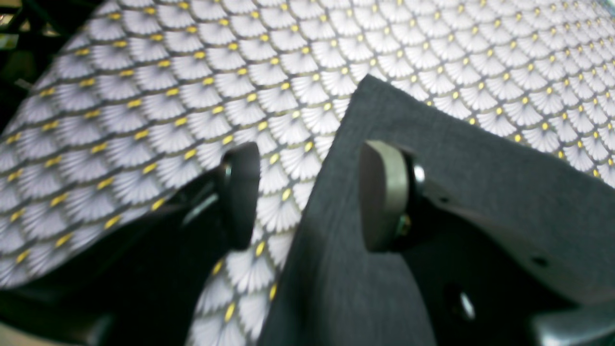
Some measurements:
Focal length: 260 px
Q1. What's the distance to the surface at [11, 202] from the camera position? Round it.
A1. 0.17 m.

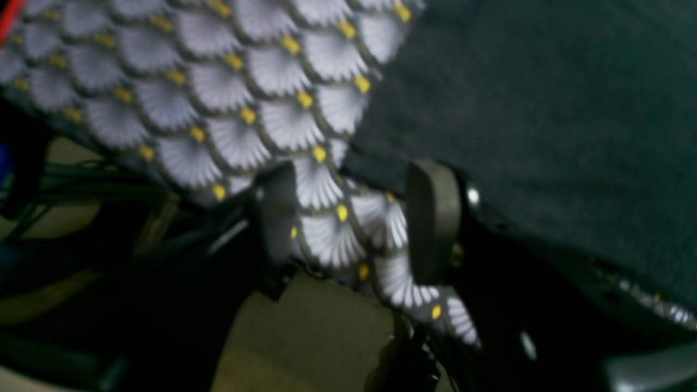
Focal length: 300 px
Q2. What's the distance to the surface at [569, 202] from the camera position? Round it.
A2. 0.14 m.

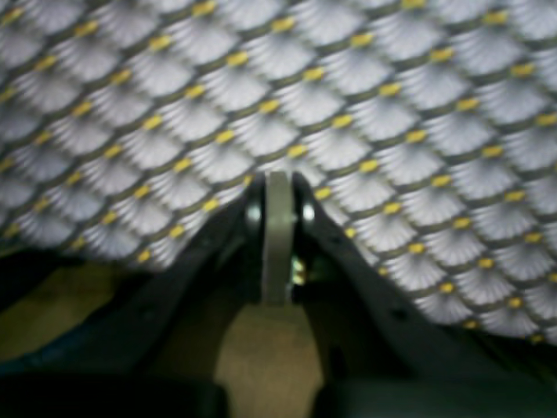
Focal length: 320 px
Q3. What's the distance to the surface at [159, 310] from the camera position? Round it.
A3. 0.06 m.

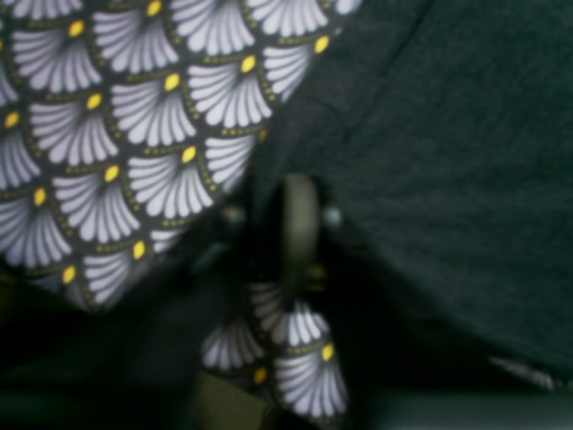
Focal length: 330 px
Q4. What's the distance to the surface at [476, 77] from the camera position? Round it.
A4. 0.13 m.

